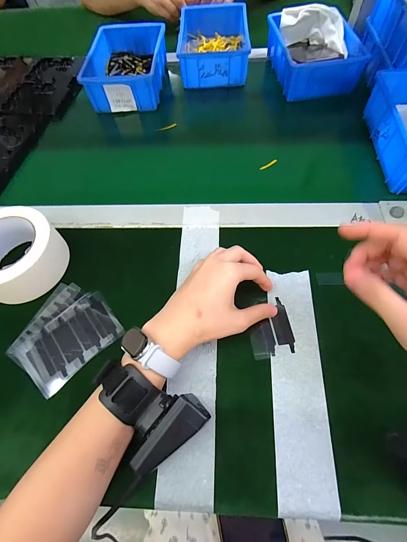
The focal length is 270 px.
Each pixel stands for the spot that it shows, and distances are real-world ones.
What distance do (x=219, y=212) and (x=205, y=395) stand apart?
23.9 centimetres

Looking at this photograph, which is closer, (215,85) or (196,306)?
(196,306)

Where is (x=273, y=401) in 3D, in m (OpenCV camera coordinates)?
(0.070, 0.130, 0.274)

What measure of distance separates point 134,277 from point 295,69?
47.5 centimetres

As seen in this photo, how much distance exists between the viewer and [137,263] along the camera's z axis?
55.1cm

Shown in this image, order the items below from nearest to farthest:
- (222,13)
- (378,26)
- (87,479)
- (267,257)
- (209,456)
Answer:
(87,479), (209,456), (267,257), (378,26), (222,13)

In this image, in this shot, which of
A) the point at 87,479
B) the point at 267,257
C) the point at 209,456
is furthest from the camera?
the point at 267,257

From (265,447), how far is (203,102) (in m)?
0.627

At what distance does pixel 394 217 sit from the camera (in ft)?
1.223

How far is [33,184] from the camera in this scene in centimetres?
48.8

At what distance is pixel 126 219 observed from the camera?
39.4 centimetres

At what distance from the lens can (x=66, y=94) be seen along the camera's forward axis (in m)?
0.568

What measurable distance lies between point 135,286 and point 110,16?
83.8 centimetres

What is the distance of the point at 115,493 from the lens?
236mm

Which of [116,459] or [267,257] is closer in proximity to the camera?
[116,459]

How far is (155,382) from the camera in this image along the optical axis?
0.237 meters

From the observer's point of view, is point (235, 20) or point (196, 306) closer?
point (196, 306)

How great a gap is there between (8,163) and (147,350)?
0.449 metres

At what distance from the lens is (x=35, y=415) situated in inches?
10.96

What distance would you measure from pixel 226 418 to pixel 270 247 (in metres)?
0.210

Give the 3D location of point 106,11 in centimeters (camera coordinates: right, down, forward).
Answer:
(-27.3, -72.9, 76.5)

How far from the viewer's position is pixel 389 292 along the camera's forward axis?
19.1 centimetres

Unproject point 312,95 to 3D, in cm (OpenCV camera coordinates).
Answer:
(20.5, -32.9, 51.2)
